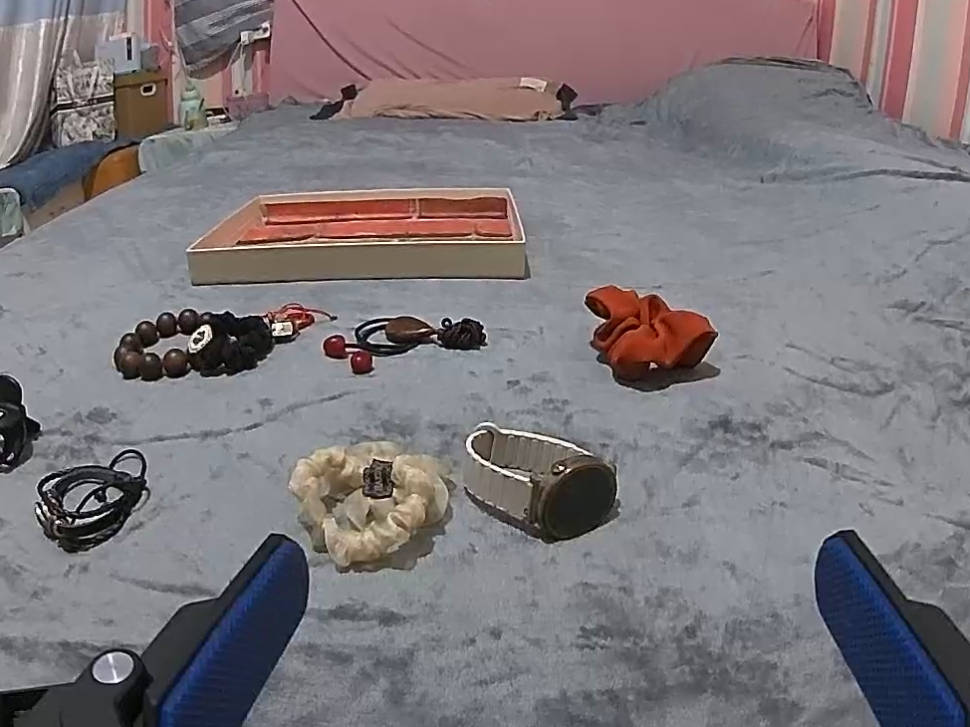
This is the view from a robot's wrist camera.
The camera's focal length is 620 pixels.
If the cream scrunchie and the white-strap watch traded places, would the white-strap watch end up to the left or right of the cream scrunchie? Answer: left
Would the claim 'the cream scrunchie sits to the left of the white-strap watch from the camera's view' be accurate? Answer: yes
